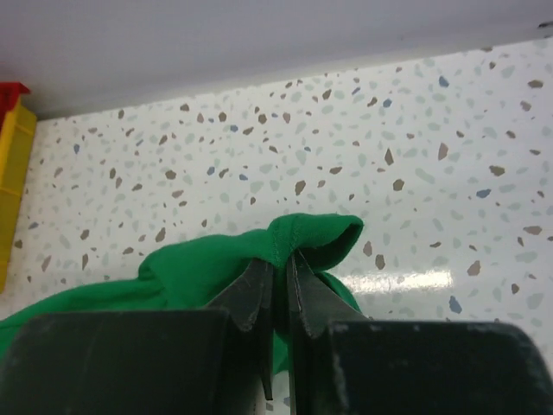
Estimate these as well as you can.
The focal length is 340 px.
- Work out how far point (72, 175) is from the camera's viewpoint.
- around 23.6 in
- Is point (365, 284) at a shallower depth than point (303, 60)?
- yes
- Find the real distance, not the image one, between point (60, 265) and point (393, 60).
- around 24.9 in
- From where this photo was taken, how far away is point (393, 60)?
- around 21.3 in
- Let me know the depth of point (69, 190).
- around 23.2 in
